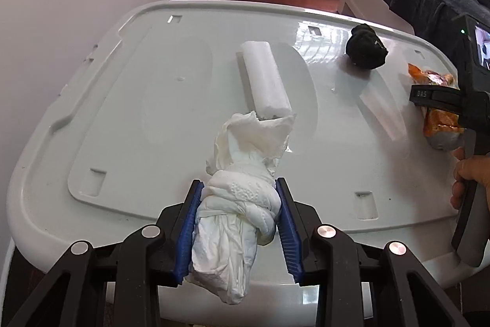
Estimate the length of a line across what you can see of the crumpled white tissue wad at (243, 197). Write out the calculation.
Physical span ≈ 3.4 cm
Endpoints: (202, 190), (280, 205)
Apparent span = √((280 − 202)² + (205 − 190)²) = 79 px
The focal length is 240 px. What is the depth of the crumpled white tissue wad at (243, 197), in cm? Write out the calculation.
Depth = focal length × physical span / apparent span = 240 × 3.4 / 79 = 10.3 cm
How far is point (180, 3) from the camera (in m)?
0.380
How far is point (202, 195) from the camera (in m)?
0.101
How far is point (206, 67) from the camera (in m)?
0.273
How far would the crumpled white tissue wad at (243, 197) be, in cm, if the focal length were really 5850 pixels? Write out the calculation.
Depth = focal length × physical span / apparent span = 5850 × 3.4 / 79 = 251.8 cm
